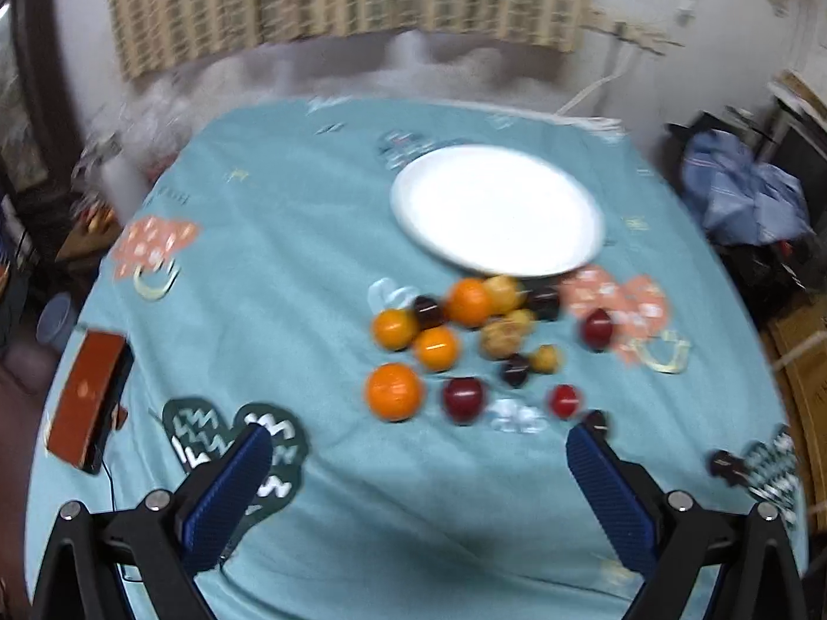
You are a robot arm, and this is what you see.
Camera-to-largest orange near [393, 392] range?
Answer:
0.272 m
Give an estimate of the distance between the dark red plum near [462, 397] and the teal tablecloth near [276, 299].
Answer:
0.210 m
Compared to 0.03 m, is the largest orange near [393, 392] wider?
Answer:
yes
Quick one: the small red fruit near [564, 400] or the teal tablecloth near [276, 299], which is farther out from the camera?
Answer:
the teal tablecloth
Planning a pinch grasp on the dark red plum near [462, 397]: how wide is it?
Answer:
0.034 m
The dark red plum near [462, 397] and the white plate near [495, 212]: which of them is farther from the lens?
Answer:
the white plate
